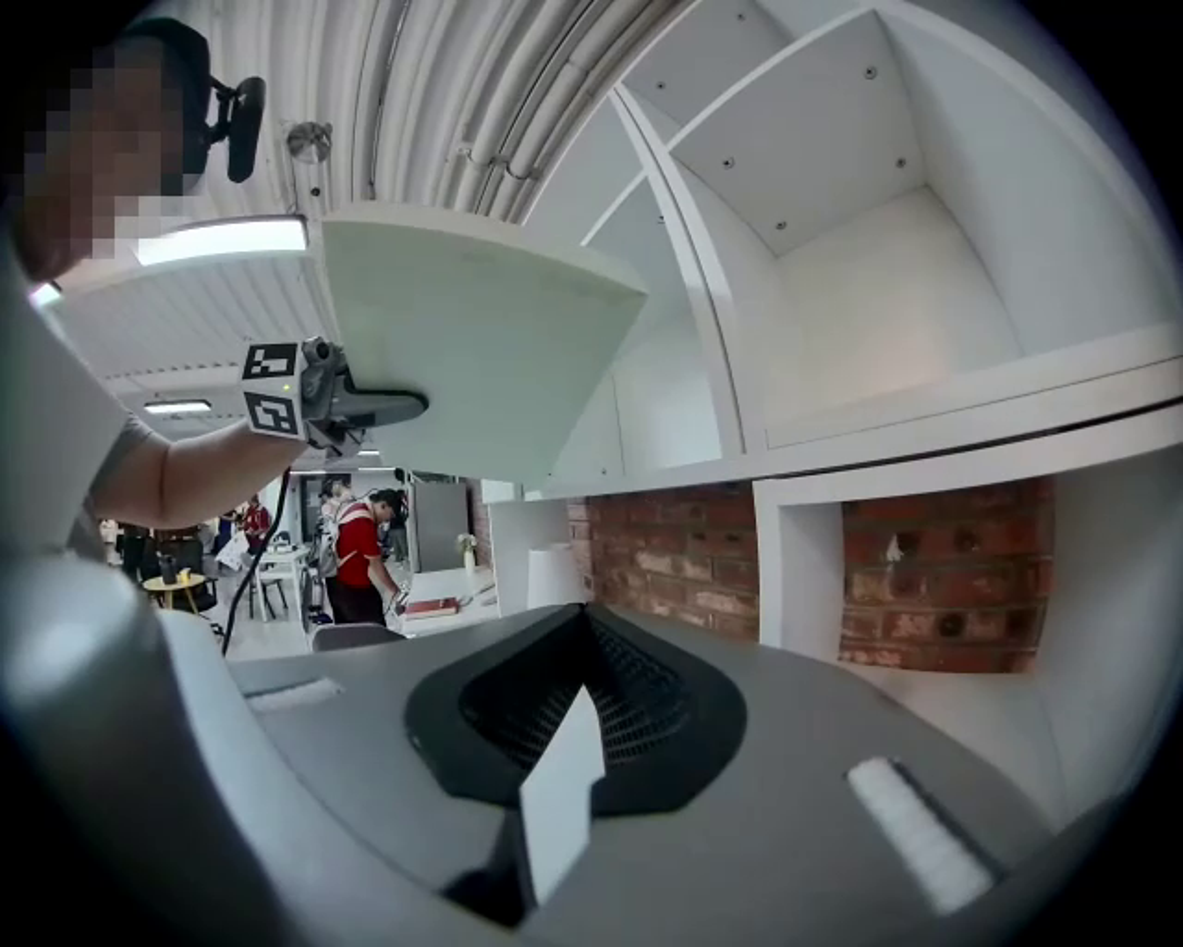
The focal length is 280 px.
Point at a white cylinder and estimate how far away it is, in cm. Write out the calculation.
Location: (557, 583)
Edges: (529, 577), (577, 572)
Size in pixels = √((577 − 529)² + (577 − 572)²) = 48 px
Physical size ≈ 12.0 cm
Distance from the camera = focal length × physical size ÷ size in pixels = 280 × 12.0 ÷ 48 = 70.0 cm
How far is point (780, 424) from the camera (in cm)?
14.5
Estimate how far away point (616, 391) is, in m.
0.648
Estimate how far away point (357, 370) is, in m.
0.214
